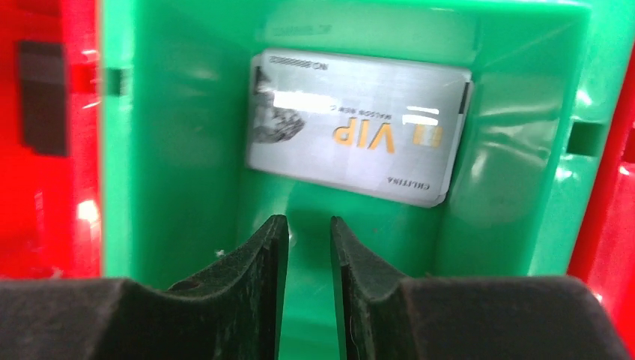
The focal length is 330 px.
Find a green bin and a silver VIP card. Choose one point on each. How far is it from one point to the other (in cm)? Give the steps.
Green bin: at (543, 50), depth ≈ 8.5 cm
Silver VIP card: at (356, 127), depth ≈ 13.5 cm
Offset across the image ≈ 4.6 cm
Depth offset = 13.5 − 8.5 = 5.0 cm
Distance = √(offset across the image² + depth offset²) = √(4.6² + 5.0²) = 6.8 cm
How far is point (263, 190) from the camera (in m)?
0.156
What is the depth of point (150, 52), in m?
0.085
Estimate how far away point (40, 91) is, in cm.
16.5
